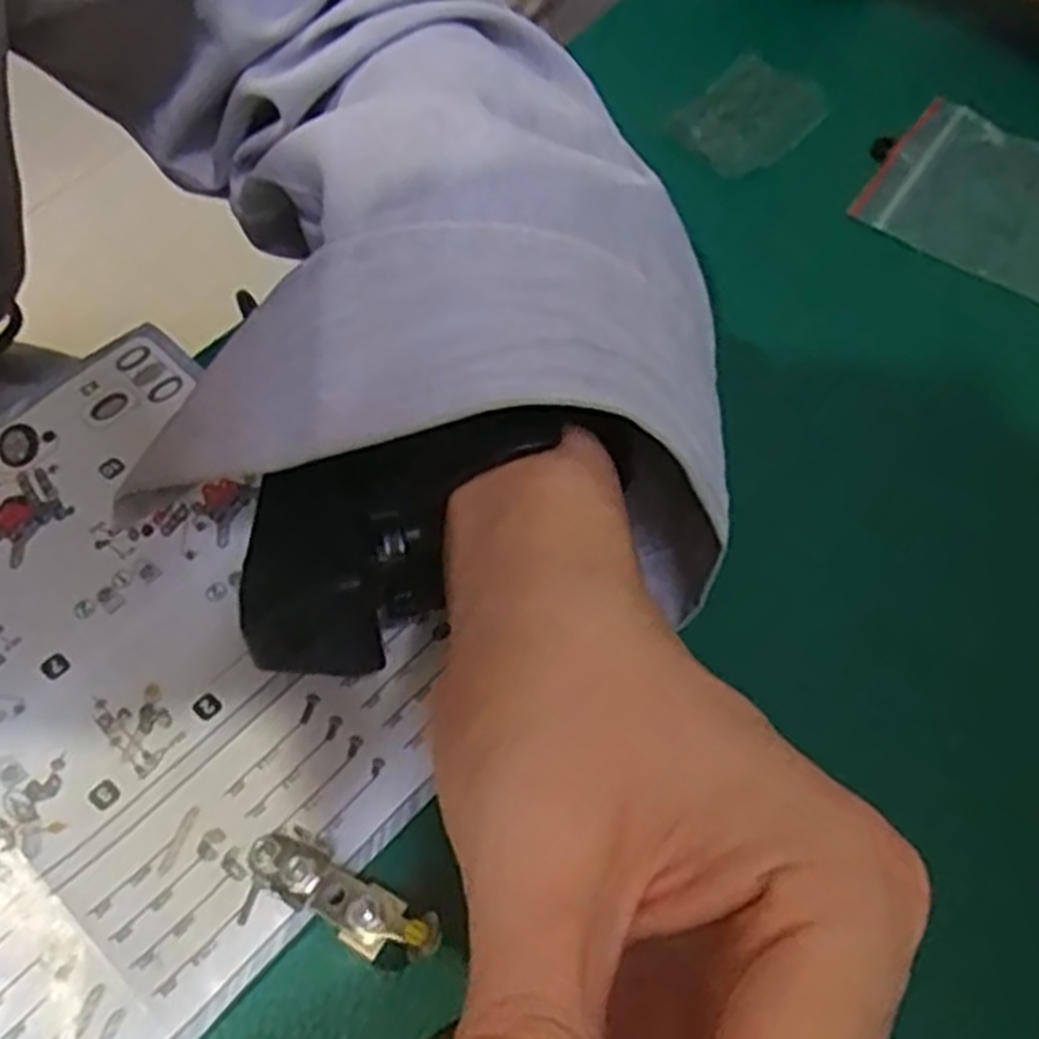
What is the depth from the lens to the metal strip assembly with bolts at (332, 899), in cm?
20.6
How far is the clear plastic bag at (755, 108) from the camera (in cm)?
34.9
